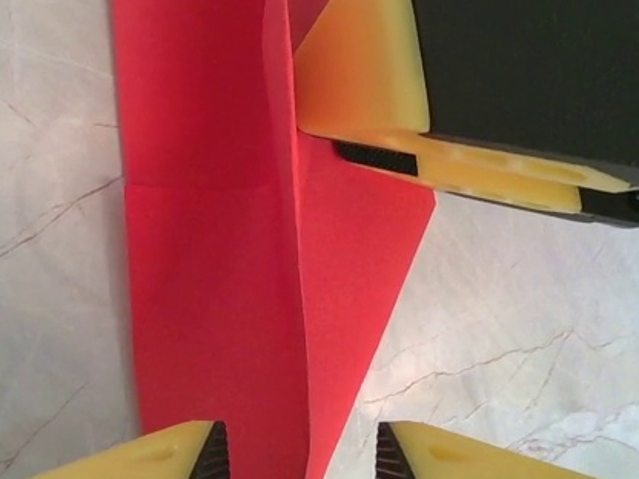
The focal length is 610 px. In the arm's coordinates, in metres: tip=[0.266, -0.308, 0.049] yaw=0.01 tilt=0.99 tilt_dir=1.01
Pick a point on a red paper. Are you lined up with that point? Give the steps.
Red paper: pixel (272, 249)
Where the gripper would land if lowered straight down: (196, 448)
Offset right in the image: about 0.015 m
Offset up in the image: about 0.042 m
Image right, in the arm's axes = (cos(yaw), sin(yaw)) = (cos(0.01), sin(0.01)) = (1.000, 0.010)
Image up, in the arm's axes = (-sin(yaw), cos(yaw)) = (-0.010, 1.000)
Move = offset right * image right + offset up * image up = 0.015 * (1.000, 0.010) + 0.042 * (-0.010, 1.000) = (0.015, 0.042) m
New position = tip + move = (0.266, -0.308) + (0.015, 0.042) = (0.281, -0.266) m
Distance to move = sqrt(0.015^2 + 0.042^2) = 0.045 m
Lined up (within 0.02 m)? 0.045 >= 0.02, so no
